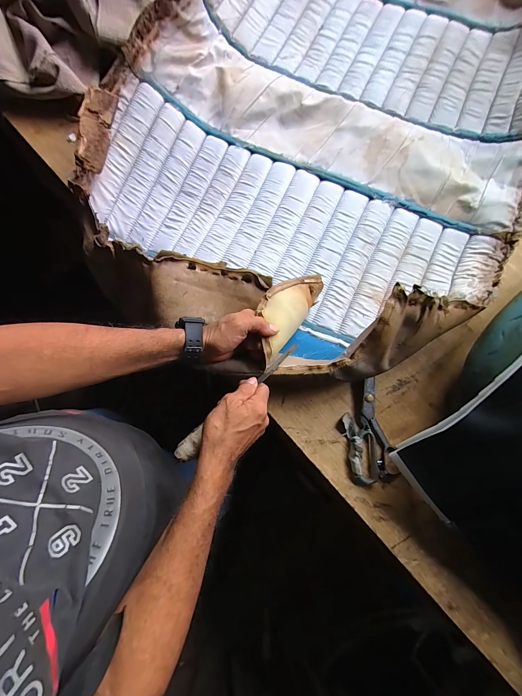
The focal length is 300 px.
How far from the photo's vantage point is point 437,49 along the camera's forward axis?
0.612 meters

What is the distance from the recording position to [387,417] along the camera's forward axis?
1.609 ft

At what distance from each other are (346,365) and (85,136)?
0.543m

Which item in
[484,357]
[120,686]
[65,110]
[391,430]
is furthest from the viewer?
[65,110]

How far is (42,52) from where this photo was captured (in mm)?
548

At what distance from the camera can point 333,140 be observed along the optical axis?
566mm

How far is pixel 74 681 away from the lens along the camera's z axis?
236mm

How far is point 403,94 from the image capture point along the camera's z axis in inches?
23.36

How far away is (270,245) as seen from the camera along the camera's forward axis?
0.536 meters

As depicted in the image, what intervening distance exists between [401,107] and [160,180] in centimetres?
49.7

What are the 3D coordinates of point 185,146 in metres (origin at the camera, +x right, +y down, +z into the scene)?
(-0.146, -0.388, 0.570)

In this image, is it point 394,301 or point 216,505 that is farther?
point 394,301

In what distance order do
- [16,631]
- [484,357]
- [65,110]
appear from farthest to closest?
[65,110] > [484,357] > [16,631]

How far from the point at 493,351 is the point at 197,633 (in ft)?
4.569

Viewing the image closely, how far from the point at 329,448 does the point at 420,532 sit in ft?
0.589

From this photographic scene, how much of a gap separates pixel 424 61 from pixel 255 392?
0.761 m

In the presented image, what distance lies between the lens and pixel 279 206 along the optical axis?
54.7cm

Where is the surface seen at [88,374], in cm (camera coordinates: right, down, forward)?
(-20.5, 3.1, 35.3)

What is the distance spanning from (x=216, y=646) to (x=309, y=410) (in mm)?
1192

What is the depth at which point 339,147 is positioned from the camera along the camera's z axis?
56.1 centimetres

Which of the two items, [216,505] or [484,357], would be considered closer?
[216,505]

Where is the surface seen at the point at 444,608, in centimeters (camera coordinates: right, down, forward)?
(26.7, 37.9, 43.1)
